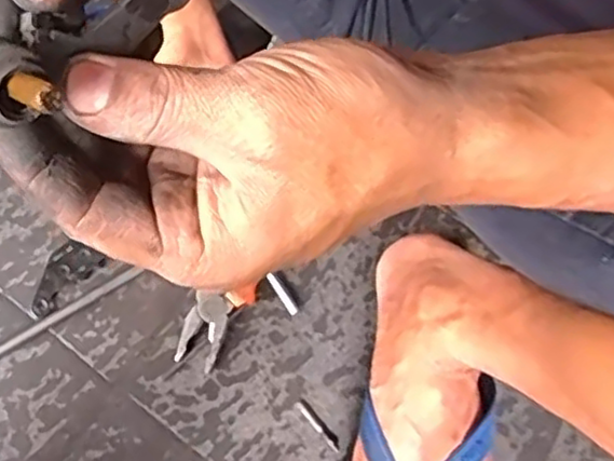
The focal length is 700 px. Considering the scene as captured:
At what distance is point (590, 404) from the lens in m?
0.387

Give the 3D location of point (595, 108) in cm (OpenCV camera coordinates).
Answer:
(8.5, -4.0, 24.6)

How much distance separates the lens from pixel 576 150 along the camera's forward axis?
0.784 ft

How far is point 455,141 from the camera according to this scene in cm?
22.0

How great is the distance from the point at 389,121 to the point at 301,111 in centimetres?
2.6

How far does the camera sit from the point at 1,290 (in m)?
0.544

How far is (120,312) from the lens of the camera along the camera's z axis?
57.0cm

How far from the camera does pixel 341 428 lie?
0.599 m

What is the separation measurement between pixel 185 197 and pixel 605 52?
158 mm

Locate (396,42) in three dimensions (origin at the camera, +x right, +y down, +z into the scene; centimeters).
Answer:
(5.1, -11.6, 44.7)

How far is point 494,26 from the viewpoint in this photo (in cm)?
38.5

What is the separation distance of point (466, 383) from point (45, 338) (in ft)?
1.025

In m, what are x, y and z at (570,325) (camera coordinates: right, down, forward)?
(0.129, 0.046, 0.429)

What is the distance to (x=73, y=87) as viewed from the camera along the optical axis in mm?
188

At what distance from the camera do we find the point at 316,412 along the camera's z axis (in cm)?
59.8

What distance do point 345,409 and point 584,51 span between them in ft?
1.302

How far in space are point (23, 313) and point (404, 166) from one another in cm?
42.7

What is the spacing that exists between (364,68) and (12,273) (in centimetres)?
44.3
